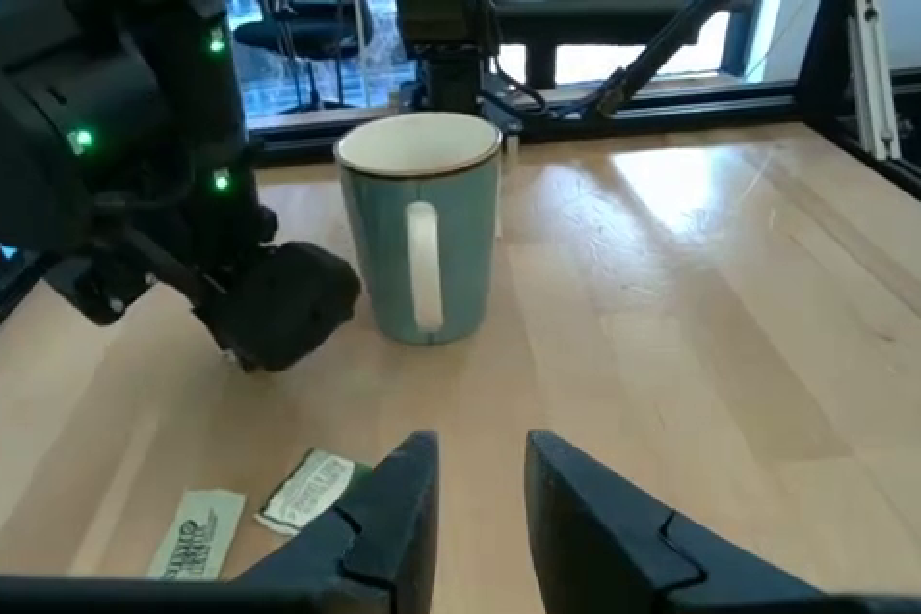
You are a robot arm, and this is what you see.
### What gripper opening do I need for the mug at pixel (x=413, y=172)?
0.082 m

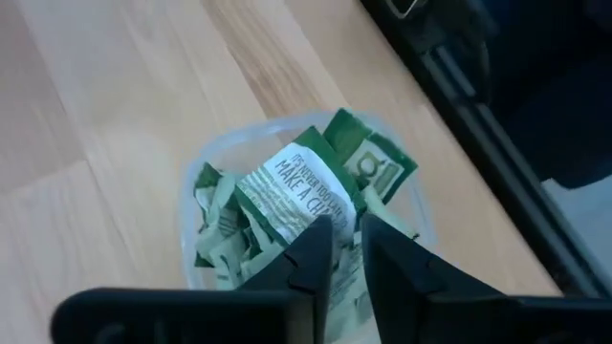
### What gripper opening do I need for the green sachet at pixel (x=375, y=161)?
0.018 m

